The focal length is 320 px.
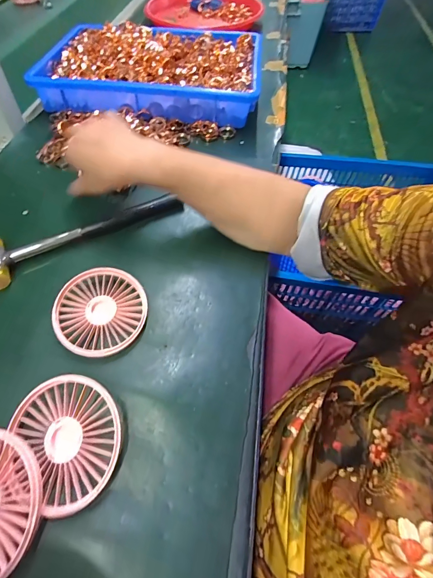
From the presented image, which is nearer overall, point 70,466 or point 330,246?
point 70,466

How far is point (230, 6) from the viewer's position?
2.351ft

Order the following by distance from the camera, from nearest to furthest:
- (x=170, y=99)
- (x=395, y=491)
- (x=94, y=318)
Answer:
(x=395, y=491)
(x=94, y=318)
(x=170, y=99)

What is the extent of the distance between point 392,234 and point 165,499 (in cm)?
26.6

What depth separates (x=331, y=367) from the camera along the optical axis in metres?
0.494

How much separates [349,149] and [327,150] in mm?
125

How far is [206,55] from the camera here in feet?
1.722

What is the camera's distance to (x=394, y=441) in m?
0.236

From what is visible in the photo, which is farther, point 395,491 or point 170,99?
point 170,99

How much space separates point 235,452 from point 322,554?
2.94 inches

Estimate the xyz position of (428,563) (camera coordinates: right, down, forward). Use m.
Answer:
(0.102, 0.133, 0.200)

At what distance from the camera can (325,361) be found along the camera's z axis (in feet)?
1.668

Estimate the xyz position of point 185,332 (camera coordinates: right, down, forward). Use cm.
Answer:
(-3.4, 3.8, 31.6)

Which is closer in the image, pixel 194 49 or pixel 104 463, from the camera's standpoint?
pixel 104 463

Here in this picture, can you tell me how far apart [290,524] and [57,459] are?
185 millimetres

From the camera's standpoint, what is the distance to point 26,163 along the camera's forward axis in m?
0.428

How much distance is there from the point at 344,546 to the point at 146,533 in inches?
4.99

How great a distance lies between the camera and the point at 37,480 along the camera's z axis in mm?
229

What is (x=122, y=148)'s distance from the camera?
0.282 meters

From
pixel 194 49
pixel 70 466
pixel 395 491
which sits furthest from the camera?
pixel 194 49

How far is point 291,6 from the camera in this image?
166.5 cm

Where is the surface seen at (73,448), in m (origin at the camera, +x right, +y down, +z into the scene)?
(-0.113, 0.118, 0.248)

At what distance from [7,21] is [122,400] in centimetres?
113.8
